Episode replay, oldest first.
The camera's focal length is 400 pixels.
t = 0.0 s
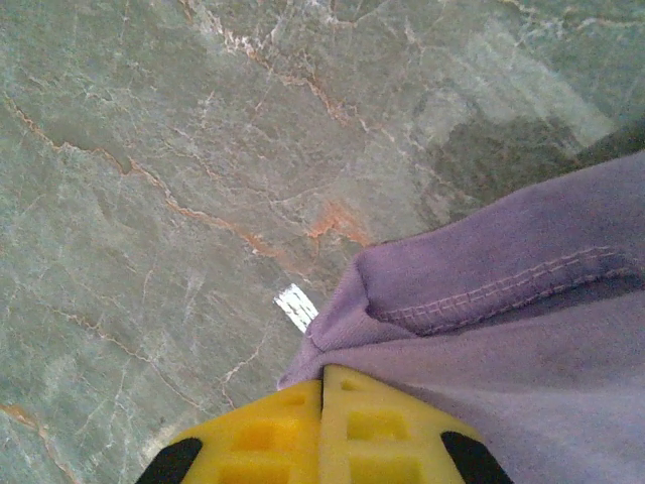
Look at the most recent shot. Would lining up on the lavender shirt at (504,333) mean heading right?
Yes.

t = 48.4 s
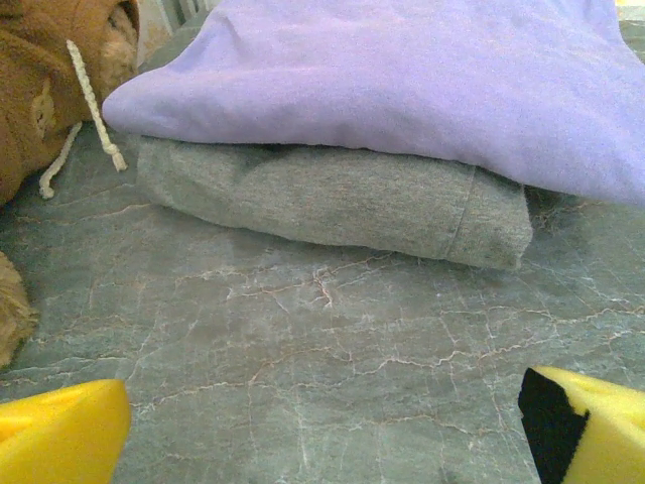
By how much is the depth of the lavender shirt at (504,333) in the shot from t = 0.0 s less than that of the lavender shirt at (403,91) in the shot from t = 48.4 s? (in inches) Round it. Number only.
3

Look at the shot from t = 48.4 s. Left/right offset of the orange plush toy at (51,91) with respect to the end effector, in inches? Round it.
left: 6

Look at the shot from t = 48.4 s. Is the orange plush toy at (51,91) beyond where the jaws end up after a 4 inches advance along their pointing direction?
Yes.

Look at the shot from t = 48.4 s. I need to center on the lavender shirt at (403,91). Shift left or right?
right

